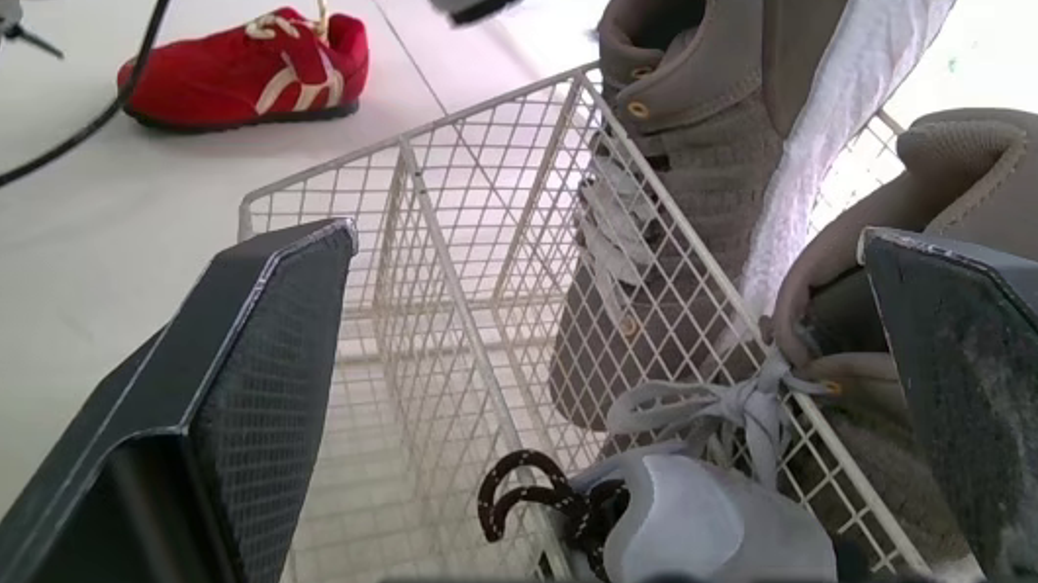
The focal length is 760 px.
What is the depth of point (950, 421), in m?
0.081
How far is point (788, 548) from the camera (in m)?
0.167
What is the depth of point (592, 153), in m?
0.305
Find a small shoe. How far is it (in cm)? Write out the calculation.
Position in the image: (271, 69)
Edge pixels: (241, 26), (251, 124)
Size in pixels = sqrt((251 - 241)**2 + (124 - 26)**2) = 99 px
Physical size ~ 6.4 cm
Depth = focal length * physical size / size in pixels = 760 * 6.4 / 99 = 49.1 cm
